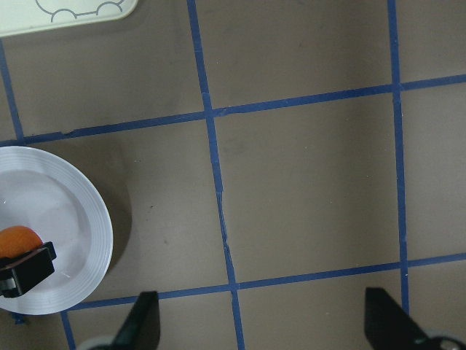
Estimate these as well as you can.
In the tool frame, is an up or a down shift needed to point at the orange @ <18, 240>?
Down.

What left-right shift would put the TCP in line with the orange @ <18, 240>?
Left by 24.8cm.

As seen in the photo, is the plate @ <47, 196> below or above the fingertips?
Above.

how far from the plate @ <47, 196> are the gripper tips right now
~38.2cm.

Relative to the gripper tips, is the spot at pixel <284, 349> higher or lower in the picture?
Lower.

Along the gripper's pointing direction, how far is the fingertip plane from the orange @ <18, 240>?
~20.5cm.

